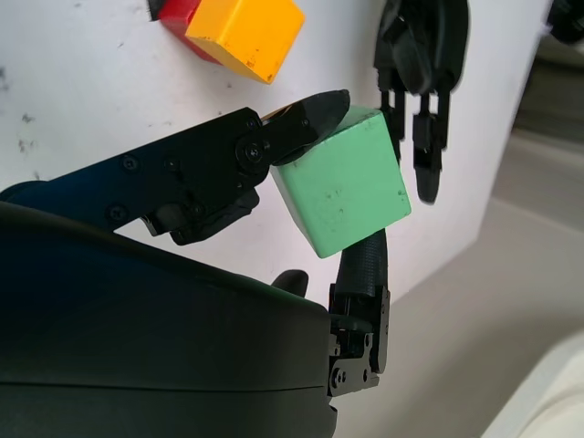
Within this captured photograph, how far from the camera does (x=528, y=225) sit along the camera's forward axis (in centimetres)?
110.6

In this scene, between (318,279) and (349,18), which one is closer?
(349,18)

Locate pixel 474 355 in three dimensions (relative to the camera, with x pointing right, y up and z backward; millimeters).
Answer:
(440, -342, -899)

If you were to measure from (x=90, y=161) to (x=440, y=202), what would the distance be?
624mm

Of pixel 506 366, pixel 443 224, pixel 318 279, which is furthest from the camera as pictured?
pixel 506 366

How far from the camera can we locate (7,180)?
0.841ft

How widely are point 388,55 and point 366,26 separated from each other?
0.054 m

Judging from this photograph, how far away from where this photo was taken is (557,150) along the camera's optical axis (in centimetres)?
129.5

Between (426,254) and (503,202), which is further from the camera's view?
(503,202)

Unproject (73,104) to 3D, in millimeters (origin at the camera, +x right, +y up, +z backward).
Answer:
(-165, 84, -259)

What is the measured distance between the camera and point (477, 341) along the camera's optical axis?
917 millimetres

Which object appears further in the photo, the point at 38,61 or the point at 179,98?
the point at 179,98

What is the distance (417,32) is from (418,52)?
0.017 m

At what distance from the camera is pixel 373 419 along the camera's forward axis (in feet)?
2.639

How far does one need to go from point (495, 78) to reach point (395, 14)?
1.319 feet

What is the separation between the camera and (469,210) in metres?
0.834

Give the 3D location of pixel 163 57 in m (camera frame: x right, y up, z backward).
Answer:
(-0.108, 0.129, -0.282)

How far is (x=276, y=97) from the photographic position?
1.197ft

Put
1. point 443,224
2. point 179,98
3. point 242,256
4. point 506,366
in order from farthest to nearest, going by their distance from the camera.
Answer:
point 506,366
point 443,224
point 242,256
point 179,98

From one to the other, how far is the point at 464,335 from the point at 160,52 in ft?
3.088

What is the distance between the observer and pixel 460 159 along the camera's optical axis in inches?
26.92

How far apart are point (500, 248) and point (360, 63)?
0.876 meters

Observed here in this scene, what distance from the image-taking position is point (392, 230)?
65.0cm
